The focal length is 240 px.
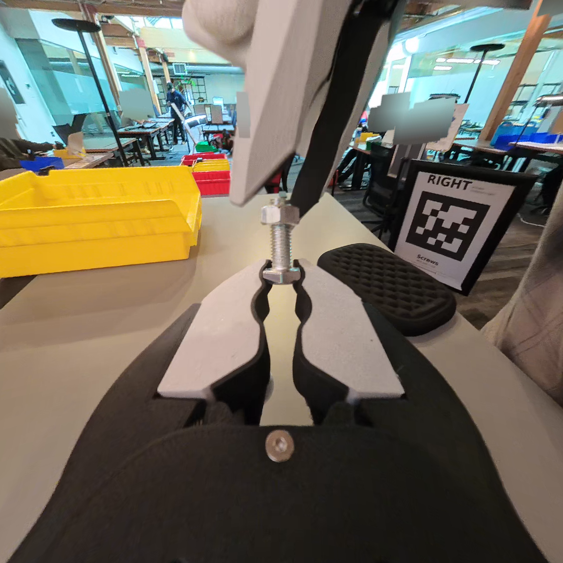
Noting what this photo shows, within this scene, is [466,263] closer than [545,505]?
No

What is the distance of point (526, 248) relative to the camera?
102.35 inches

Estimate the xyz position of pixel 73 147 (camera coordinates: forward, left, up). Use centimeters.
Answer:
(278.6, 245.4, 158.6)

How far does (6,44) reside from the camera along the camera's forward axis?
185.80 inches

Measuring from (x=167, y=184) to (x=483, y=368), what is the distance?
58.1 centimetres

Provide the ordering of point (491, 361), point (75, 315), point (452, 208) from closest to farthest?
point (491, 361) → point (75, 315) → point (452, 208)

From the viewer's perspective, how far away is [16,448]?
0.593ft

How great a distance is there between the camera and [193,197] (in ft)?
1.66

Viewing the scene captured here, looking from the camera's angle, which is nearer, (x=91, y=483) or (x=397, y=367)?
(x=91, y=483)

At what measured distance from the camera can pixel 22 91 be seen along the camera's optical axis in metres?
4.93

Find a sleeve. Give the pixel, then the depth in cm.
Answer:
(533, 320), 22.9 cm

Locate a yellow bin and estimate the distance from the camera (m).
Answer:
(91, 219), 0.313 m

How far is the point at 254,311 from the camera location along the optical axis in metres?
0.09

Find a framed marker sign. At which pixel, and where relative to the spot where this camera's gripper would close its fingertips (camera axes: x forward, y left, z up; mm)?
(451,225), offset (458, -431, 132)

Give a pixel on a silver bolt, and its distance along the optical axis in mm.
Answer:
[281,243], 106 mm

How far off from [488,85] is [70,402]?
6.68 m

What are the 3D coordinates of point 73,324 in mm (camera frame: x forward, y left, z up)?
(280, 247, -51)

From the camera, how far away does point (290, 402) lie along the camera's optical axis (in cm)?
21.0

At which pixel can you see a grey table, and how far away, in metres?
(91, 320), 0.286 metres

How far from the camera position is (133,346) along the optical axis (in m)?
0.26

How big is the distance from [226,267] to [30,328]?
241 millimetres

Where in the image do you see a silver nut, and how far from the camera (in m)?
[279, 215], 0.099 m

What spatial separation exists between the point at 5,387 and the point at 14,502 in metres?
0.11
